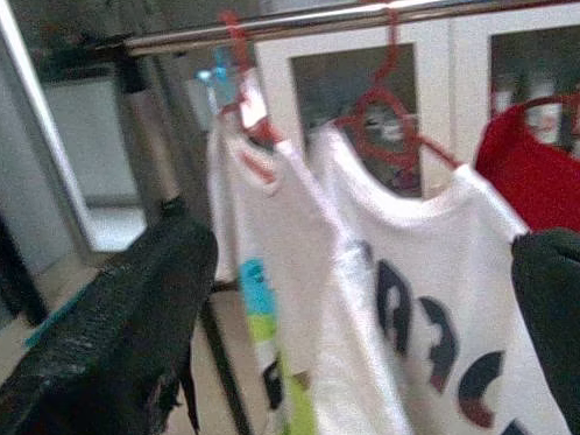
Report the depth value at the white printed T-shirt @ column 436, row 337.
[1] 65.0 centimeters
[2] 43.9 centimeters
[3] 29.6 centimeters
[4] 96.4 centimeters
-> [2] 43.9 centimeters
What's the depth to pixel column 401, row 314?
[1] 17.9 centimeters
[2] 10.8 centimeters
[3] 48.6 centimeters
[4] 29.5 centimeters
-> [3] 48.6 centimeters
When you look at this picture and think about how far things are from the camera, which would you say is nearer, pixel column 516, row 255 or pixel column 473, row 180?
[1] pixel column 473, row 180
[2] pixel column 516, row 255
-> [2] pixel column 516, row 255
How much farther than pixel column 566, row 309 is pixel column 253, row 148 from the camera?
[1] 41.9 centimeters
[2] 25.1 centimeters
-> [1] 41.9 centimeters
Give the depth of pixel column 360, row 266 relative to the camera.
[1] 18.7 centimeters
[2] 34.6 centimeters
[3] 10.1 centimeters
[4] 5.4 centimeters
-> [2] 34.6 centimeters
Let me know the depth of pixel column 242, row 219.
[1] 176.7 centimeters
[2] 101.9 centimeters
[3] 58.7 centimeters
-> [3] 58.7 centimeters
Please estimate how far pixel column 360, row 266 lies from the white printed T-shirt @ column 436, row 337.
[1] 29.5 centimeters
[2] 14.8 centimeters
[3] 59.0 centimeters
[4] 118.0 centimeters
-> [2] 14.8 centimeters
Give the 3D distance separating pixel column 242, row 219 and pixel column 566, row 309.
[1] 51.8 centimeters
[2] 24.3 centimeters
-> [1] 51.8 centimeters
